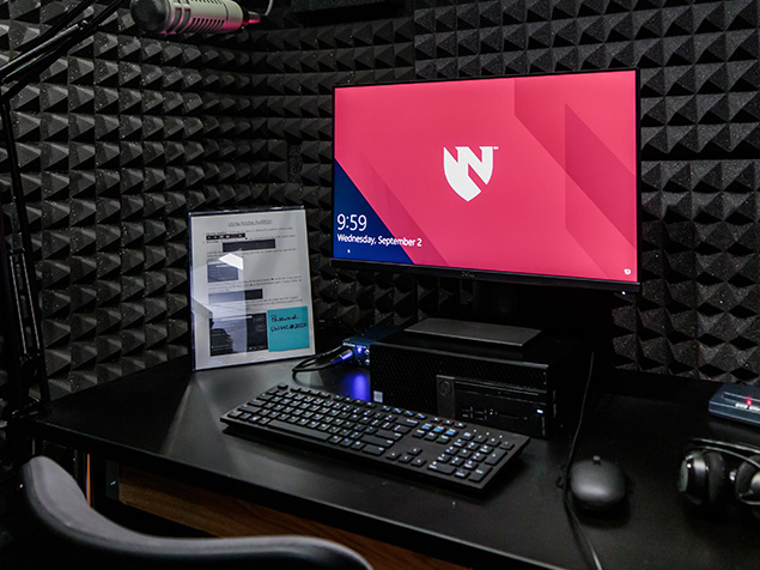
**What depth would a depth sensor at the camera report for the monitor stand?**
Approx. 1.35 meters.

**What depth would a depth sensor at the camera report for the keyboard?**
Approx. 1.12 meters.

**What depth would a depth sensor at the camera report for the headphone?**
Approx. 0.95 meters.

**What depth would a depth sensor at the camera report for the computer monitor?**
Approx. 1.38 meters.

